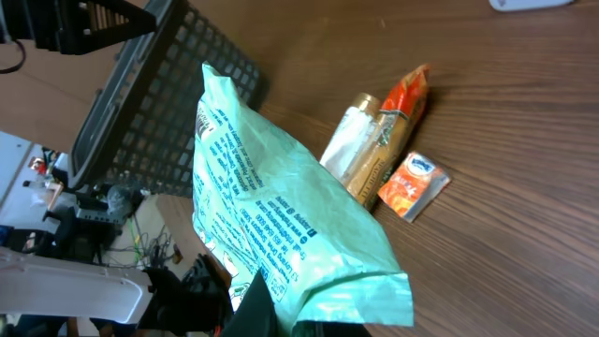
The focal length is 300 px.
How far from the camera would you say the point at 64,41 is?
0.911 feet

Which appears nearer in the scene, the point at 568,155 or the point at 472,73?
the point at 568,155

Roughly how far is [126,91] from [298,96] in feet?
1.053

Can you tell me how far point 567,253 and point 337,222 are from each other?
0.315 meters

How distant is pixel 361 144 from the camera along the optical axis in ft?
1.387

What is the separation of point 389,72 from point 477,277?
329 millimetres

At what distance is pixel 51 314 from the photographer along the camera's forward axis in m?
0.367

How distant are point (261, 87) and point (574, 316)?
641 mm

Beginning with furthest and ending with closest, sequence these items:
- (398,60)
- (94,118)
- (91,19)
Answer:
(94,118), (398,60), (91,19)

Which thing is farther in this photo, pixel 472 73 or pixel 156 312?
pixel 156 312

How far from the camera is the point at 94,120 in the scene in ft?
2.259

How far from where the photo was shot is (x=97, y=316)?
40.1cm

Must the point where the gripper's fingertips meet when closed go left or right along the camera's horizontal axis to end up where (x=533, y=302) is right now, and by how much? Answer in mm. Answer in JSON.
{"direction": "right", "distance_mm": 220}

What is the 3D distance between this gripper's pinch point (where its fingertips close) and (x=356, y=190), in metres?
0.309

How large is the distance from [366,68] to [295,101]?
17.1cm

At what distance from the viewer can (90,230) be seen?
3.004 m

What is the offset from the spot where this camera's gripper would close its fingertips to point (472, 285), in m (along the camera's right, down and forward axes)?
(0.185, 0.089, 0.222)

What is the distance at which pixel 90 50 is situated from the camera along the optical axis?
28.6cm

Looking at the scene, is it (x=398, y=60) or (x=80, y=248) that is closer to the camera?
(x=398, y=60)

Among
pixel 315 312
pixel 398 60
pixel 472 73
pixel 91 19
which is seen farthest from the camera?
pixel 398 60

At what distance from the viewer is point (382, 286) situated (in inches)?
2.63

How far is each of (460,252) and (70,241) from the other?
3553 millimetres

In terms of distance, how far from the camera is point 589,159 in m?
0.290

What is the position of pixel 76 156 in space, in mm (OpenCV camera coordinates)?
(-471, -22, 643)

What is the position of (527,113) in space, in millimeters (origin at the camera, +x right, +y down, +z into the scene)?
(260, -60, 339)

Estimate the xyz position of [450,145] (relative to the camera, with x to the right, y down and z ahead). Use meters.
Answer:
(0.196, -0.028, 0.385)

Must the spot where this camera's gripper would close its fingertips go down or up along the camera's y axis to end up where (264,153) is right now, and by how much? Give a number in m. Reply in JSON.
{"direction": "up", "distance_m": 0.040}
